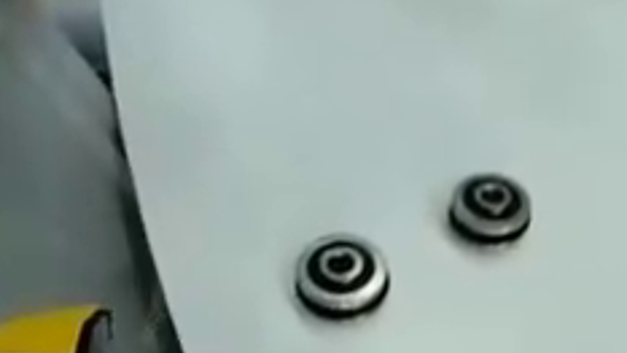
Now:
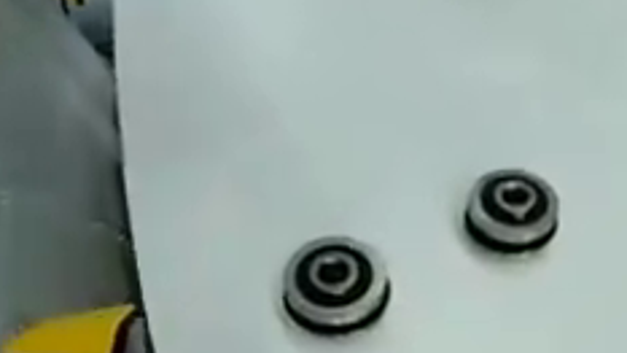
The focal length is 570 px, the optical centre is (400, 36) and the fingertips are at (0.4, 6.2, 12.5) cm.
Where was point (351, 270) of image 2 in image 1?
[356, 262]
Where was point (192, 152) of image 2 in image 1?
[195, 162]
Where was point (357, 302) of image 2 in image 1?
[361, 289]
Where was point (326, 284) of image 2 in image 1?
[335, 274]
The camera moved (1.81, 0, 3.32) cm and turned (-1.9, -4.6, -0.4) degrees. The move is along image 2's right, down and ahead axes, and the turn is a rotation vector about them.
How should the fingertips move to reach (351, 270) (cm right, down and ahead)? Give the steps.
In image 1: (356, 262)
Lens distortion: large, but it mostly cancels out here
Corrected for the turn = (356, 262) rotated by (1.9, 4.6, 0.4) degrees = (401, 240)
Disparity in x = 401 - 351 = 50 px
Pixels from centre = 401 - 400 = 1 px
Depth = (focal length * move right - pixels from centre * move ahead) / disparity = (570 * 1.81 - 1 * 3.32) / 50 = (1031.7 - 3.32) / 50 = 1028.38 / 50 = 20.6 cm
Right of the camera: about -1.9 cm
Down from the camera: about 9.0 cm
Offset = (right, down, depth) - fingertips = (-1.9, 9.0, 20.6) - (0.4, 6.2, 12.5) = (-2.3, 2.8, 8.1) cm
Is that point where the fingertips would close? no
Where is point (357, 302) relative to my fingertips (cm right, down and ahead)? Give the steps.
In image 1: (361, 289)
Lens distortion: large, but it mostly cancels out here
Corrected for the turn = (361, 289) rotated by (1.9, 4.6, 0.4) degrees = (405, 266)
Disparity in x = 405 - 357 = 48 px
Pixels from centre = 405 - 400 = 5 px
Depth = (focal length * move right - pixels from centre * move ahead) / disparity = (570 * 1.81 - 5 * 3.32) / 48 = (1031.7 - 16.6) / 48 = 1015.1 / 48 = 21.1 cm
Right of the camera: about -1.7 cm
Down from the camera: about 10.7 cm
Offset = (right, down, depth) - fingertips = (-1.7, 10.7, 21.1) - (0.4, 6.2, 12.5) = (-2.1, 4.5, 8.6) cm
Is that point where the fingertips would close? no
